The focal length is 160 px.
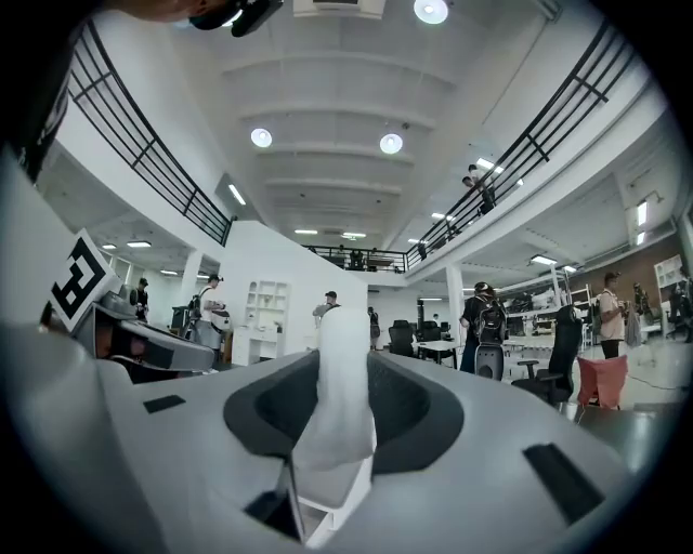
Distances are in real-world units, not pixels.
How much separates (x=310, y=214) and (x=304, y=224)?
3.122ft

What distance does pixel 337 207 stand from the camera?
25.364 feet

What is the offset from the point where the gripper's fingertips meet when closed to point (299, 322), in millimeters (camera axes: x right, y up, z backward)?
(-1145, -1148, -3741)

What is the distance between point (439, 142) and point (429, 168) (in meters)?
0.90

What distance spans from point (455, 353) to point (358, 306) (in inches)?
96.04

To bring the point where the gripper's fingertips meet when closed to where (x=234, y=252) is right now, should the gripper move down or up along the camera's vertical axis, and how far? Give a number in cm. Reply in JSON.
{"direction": "up", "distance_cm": 67.7}

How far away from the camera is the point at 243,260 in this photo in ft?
13.65

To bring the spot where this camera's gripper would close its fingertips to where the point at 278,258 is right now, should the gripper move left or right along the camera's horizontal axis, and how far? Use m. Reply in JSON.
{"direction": "left", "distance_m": 1.842}

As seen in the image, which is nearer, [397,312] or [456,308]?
[456,308]

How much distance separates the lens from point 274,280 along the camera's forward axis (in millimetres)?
4051

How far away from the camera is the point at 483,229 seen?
102.43 inches

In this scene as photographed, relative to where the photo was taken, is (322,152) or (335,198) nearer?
(322,152)

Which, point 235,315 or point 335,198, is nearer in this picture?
point 235,315

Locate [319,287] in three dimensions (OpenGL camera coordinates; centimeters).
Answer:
(-68.3, -34.1, -419.0)

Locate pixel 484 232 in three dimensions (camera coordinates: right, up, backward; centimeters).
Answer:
(270.2, 82.4, -259.6)

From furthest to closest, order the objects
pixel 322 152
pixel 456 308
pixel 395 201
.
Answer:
pixel 395 201 → pixel 322 152 → pixel 456 308

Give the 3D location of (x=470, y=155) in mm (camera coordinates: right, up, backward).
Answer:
(4225, 4056, -4040)

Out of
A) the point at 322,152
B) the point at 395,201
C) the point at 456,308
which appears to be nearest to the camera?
the point at 456,308

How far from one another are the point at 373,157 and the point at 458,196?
4.01m

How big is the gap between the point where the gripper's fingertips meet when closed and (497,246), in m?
3.96

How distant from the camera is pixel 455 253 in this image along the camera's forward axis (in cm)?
347.8

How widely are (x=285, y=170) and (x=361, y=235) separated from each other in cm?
545.5

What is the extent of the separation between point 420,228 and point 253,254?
8049mm

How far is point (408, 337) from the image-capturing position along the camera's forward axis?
3.39 meters

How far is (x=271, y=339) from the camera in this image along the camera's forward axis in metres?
3.43

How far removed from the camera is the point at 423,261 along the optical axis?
4709 millimetres

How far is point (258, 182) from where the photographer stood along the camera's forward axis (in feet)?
18.80
